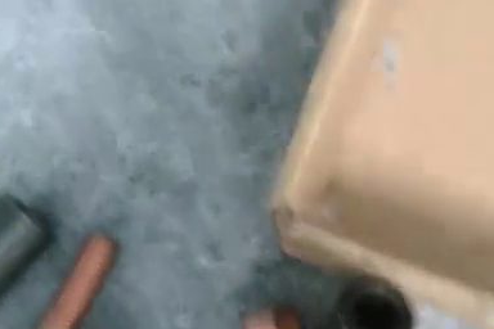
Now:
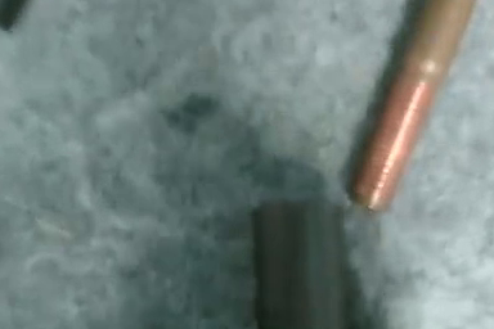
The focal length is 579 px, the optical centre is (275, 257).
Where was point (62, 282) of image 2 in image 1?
out of view
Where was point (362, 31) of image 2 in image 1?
out of view
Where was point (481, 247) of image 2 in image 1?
out of view
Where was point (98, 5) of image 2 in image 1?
out of view
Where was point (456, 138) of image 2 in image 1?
out of view
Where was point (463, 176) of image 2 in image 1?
out of view
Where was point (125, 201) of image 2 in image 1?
out of view
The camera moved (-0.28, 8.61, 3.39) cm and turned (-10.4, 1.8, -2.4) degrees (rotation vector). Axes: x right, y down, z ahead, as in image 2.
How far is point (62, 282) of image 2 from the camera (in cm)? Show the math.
In image 1: out of view, so can't triangulate
Depth by eye ≈ 12.5 cm
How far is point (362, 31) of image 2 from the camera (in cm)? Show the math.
In image 1: out of view, so can't triangulate
Depth by eye ≈ 12.3 cm
